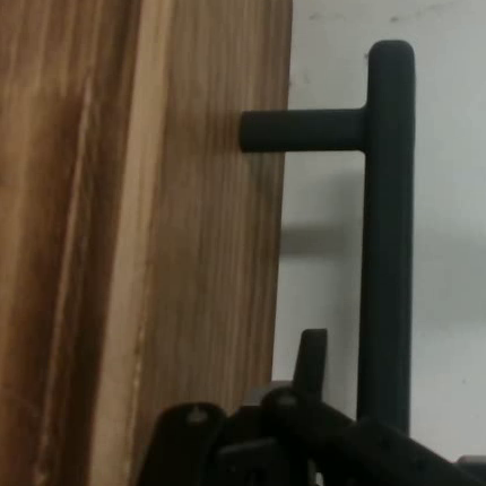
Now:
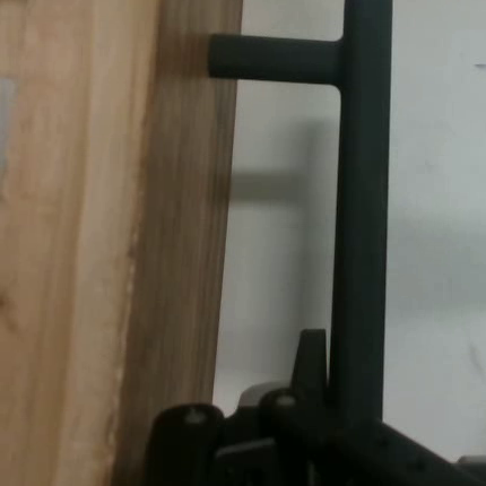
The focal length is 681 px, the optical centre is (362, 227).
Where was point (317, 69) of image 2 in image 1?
moved
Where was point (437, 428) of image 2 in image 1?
out of view
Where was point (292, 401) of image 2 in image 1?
on the gripper
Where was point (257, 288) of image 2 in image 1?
out of view
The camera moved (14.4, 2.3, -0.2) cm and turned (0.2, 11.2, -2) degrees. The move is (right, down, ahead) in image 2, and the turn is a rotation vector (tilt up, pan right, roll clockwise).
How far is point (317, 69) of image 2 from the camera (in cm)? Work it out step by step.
Match in image 1: it moved, so can't triangulate
Depth by eye ≈ 19.0 cm
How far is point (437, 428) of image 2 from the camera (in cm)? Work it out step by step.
Match in image 1: out of view, so can't triangulate
Depth by eye ≈ 25.4 cm
